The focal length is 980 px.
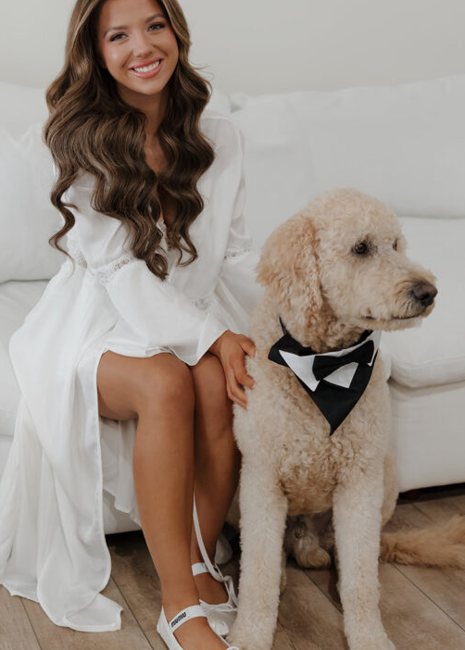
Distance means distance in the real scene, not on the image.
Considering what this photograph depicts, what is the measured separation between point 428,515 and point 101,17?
134 centimetres

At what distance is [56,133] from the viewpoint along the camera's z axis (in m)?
1.99

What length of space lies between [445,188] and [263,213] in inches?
25.5

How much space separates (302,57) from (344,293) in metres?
1.85

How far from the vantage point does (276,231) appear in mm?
1708

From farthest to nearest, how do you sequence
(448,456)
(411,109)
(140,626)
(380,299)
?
1. (411,109)
2. (448,456)
3. (140,626)
4. (380,299)

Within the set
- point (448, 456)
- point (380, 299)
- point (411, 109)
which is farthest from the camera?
point (411, 109)

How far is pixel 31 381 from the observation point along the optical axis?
1963 mm

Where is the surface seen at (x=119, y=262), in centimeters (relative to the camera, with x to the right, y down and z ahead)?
(-23, -13, 199)

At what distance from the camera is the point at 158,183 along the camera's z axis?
204 centimetres

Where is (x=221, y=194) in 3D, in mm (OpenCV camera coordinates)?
(-23, -281, 2108)

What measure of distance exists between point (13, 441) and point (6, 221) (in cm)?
67

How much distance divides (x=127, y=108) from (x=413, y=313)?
81 cm

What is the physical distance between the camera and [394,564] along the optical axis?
212cm

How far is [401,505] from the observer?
2381 mm

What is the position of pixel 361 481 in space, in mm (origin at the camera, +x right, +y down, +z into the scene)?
(237, 287, 1812)

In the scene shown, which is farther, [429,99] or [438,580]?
[429,99]

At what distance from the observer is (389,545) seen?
2101 millimetres

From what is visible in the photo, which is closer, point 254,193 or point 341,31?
point 254,193

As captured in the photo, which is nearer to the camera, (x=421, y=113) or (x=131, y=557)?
(x=131, y=557)

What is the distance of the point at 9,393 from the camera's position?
78.6 inches

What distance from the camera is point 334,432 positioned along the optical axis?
178 cm

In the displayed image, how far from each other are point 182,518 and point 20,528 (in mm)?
360
